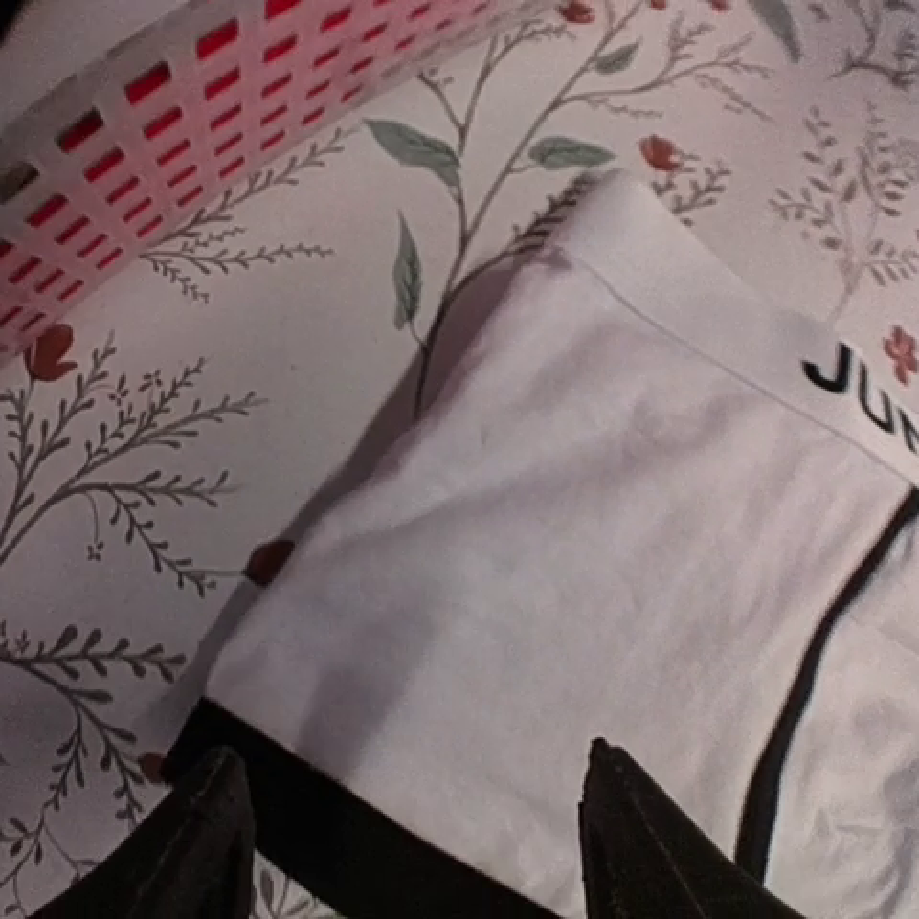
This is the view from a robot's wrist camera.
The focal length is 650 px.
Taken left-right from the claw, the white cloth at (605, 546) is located 43 mm right.
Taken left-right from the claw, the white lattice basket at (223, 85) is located 33 mm left.
